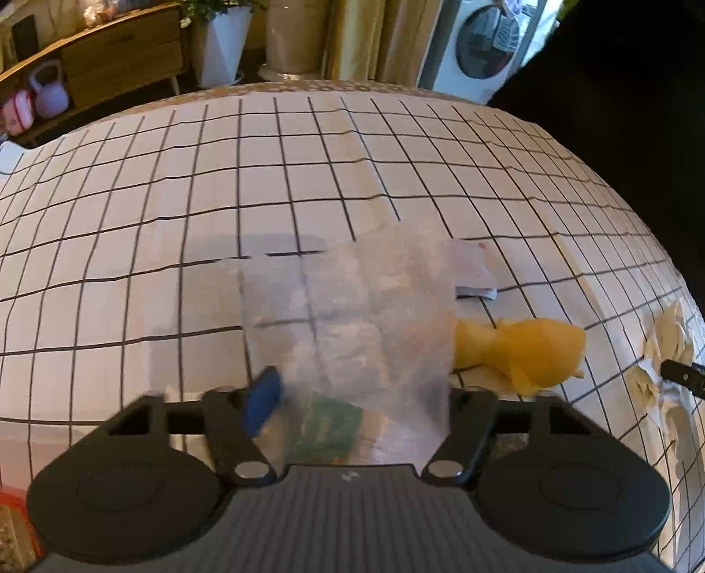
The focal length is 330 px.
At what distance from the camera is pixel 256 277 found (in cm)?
19.3

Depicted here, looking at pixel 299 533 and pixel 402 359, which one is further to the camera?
pixel 402 359

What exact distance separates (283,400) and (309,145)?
0.715 ft

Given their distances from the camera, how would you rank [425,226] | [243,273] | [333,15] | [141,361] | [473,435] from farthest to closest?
1. [333,15]
2. [425,226]
3. [243,273]
4. [141,361]
5. [473,435]

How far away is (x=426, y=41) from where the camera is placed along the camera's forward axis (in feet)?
3.475

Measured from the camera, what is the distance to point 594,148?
405 millimetres

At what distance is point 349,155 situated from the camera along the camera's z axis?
0.889ft

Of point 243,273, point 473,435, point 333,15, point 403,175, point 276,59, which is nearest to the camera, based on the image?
point 473,435

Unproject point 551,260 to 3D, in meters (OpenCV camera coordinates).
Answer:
(0.173, -0.028, 0.246)

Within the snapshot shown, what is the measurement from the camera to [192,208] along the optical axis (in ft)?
0.703

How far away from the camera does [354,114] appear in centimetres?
31.4

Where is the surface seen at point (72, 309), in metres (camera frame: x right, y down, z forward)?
(-0.180, 0.010, 0.158)

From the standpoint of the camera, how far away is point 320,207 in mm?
231

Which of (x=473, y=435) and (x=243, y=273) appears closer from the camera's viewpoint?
(x=473, y=435)

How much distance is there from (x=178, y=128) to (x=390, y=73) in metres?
1.314

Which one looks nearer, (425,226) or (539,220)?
(425,226)

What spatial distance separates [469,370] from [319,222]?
13.8 cm

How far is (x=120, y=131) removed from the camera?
0.258 m

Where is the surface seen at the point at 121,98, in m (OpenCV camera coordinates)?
(-1.006, -0.857, 0.997)

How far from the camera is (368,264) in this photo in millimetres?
210

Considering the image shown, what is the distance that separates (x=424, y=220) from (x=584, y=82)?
1.652ft

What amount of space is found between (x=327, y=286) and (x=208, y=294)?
0.072m

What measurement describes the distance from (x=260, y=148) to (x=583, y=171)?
43.3cm
